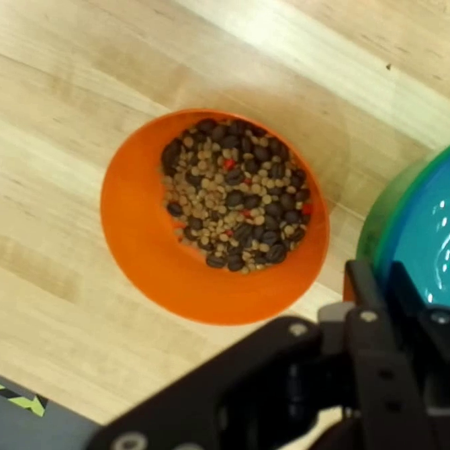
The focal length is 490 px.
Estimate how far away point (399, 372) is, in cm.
9.7
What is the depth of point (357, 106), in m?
0.264
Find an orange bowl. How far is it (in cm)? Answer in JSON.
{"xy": [215, 296], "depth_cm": 28.6}
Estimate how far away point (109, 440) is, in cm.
8.3
